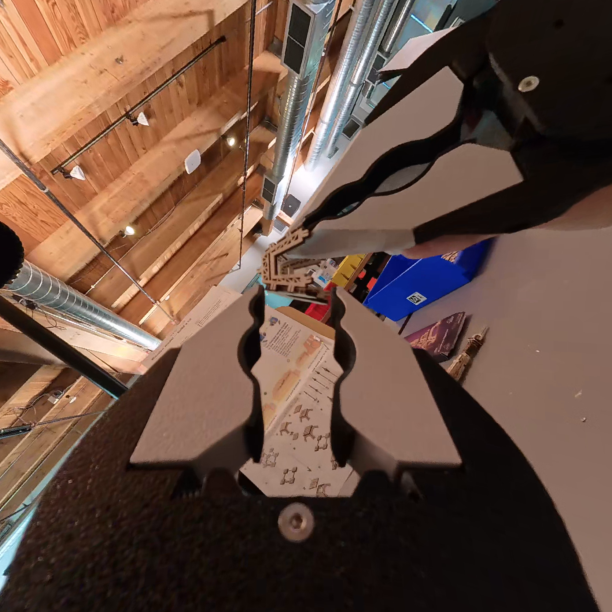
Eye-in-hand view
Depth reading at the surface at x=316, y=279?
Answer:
101.0in
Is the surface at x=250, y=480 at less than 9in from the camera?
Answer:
no
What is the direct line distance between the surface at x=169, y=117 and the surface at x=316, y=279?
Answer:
107.9in
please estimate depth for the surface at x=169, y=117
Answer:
138.1in
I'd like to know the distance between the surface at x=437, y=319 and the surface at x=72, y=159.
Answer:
136.2in
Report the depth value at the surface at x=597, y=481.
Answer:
8.2in
